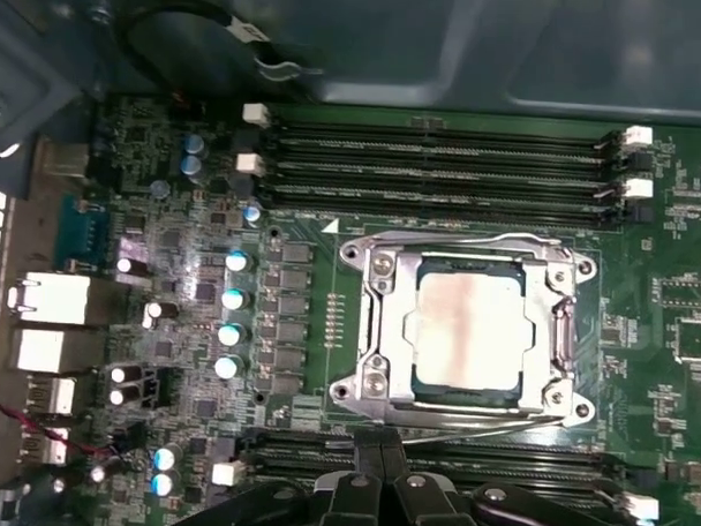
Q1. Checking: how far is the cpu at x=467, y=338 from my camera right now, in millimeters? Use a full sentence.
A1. The range from the camera to the cpu at x=467, y=338 is 173 mm.

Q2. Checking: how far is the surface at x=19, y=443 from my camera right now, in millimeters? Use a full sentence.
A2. The range from the camera to the surface at x=19, y=443 is 161 mm.

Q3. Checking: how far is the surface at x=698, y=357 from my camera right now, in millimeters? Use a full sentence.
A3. The range from the camera to the surface at x=698, y=357 is 179 mm.

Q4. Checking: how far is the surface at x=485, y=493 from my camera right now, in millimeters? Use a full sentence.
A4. The range from the camera to the surface at x=485, y=493 is 107 mm.

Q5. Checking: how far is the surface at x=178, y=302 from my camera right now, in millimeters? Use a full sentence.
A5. The range from the camera to the surface at x=178, y=302 is 185 mm.

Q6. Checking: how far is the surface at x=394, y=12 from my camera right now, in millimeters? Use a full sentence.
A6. The range from the camera to the surface at x=394, y=12 is 141 mm.

